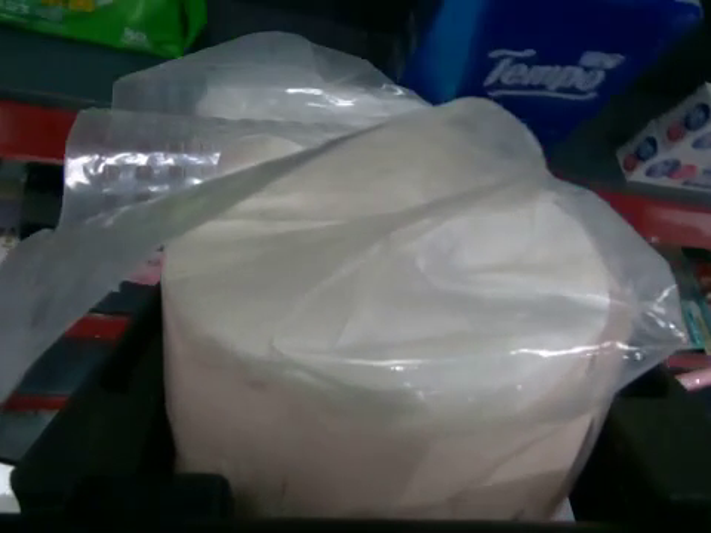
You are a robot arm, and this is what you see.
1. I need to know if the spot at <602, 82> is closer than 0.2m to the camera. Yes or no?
No.
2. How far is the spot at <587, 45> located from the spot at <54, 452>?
0.390m.
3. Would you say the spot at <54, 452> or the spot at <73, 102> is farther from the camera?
The spot at <73, 102>.
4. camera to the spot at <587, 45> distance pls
0.348m.
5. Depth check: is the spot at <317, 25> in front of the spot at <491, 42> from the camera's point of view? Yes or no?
No.
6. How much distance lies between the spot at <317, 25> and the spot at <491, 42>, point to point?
0.177m.
